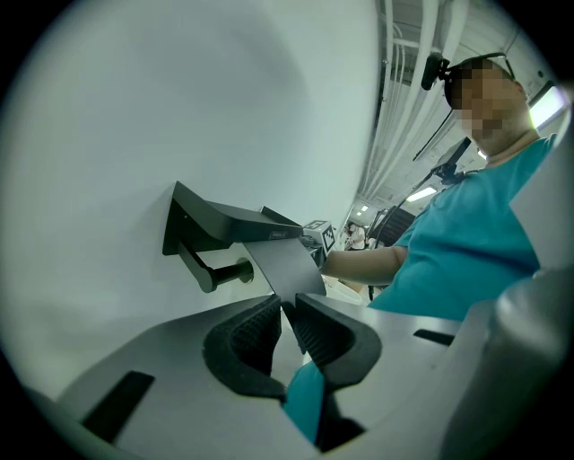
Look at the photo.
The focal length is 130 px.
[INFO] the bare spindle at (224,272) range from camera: 5.6 in
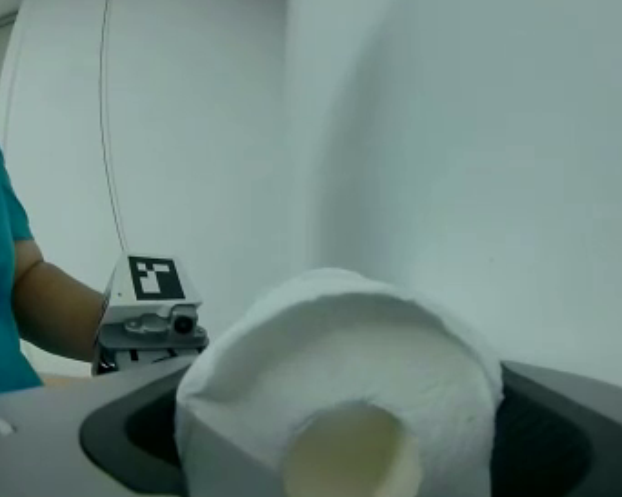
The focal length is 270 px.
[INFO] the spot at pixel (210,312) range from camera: 45.6 in
